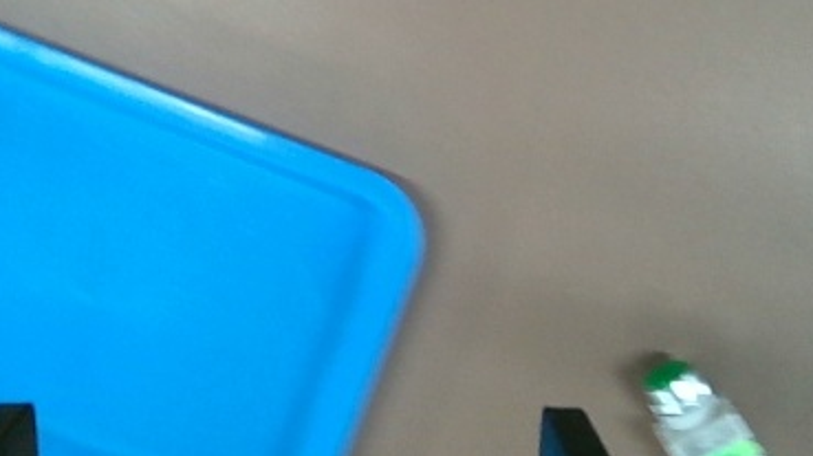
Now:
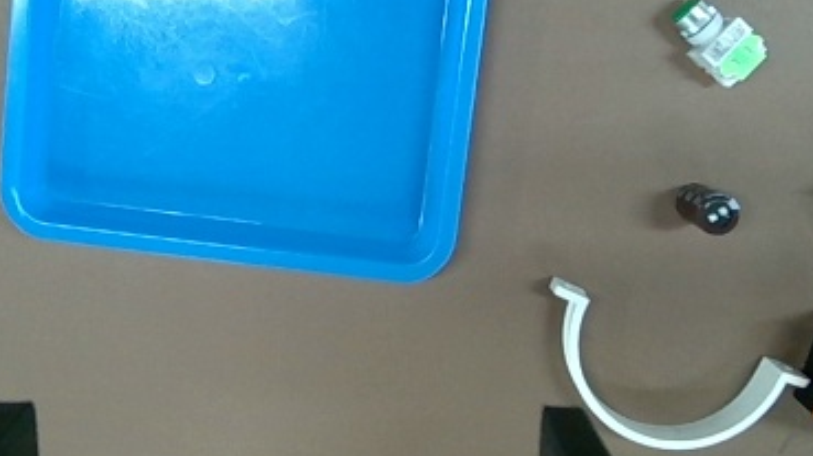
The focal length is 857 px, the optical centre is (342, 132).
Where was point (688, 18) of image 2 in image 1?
[666, 393]
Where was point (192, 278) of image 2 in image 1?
out of view
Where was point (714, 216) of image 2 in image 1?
out of view
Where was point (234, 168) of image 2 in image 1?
[51, 403]
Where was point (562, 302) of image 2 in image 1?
out of view
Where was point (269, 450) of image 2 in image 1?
out of view
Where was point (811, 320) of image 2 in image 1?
out of view
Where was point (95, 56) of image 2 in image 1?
out of view
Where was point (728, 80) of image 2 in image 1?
out of view
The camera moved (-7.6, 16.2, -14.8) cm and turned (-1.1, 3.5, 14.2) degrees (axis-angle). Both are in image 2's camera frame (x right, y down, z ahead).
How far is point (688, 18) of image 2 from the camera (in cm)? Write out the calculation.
Same point in image 1: (666, 393)
Lens distortion: small
With the camera's turn undone = (666, 393) rotated by (1.1, -3.5, -14.2) degrees = (657, 291)
Shift in y = 291 - 18 = 273 px
Pixels from centre = 291 - 132 = 159 px
Depth = (focal length × move down - pixels from centre × move ahead) / shift = (857 × 16.2 - 159 × (-14.8)) / 273 = (13883.4 - (-2353.2)) / 273 = 16236.6 / 273 = 59.5 cm
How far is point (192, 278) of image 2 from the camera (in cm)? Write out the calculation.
Same point in image 1: out of view, so can't triangulate
Depth by eye ≈ 64.9 cm
